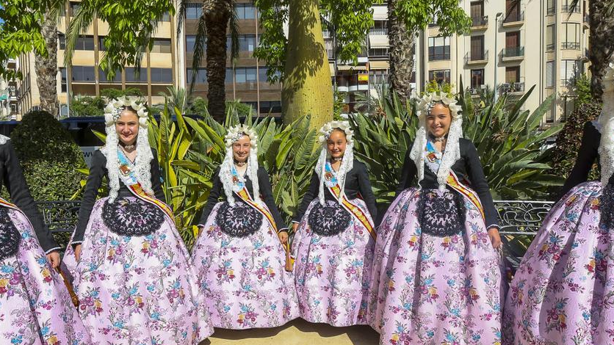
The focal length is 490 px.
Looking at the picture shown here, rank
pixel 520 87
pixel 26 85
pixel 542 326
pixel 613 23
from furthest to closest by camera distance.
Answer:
pixel 26 85
pixel 520 87
pixel 613 23
pixel 542 326

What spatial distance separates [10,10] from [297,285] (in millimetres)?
4528

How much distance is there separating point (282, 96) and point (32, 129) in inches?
136

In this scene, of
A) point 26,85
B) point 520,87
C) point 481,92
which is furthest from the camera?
point 26,85

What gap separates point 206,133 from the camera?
6094mm

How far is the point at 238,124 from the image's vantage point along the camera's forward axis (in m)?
5.64

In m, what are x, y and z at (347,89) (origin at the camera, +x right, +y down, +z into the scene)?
(3.65, -7.47, 44.97)

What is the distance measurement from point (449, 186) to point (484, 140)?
114 inches

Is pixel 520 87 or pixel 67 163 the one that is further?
pixel 520 87

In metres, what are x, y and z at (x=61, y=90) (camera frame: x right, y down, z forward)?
(-22.64, -7.53, 44.50)

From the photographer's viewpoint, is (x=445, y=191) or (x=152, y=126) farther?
(x=152, y=126)

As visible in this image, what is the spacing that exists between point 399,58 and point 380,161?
20.5 feet

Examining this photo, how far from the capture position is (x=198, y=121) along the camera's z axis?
6.54m

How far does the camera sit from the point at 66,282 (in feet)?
11.6

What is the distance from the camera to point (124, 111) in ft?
12.5

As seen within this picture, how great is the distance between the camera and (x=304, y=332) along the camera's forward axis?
455 cm

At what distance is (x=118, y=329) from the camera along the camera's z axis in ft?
11.2

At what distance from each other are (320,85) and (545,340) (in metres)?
4.95

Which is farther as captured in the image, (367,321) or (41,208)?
(41,208)

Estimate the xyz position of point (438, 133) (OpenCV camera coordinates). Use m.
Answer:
(1.03, -0.31, 3.91)

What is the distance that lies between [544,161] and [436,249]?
5.22 metres

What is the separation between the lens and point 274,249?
438cm

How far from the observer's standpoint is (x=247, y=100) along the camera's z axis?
46.2 m
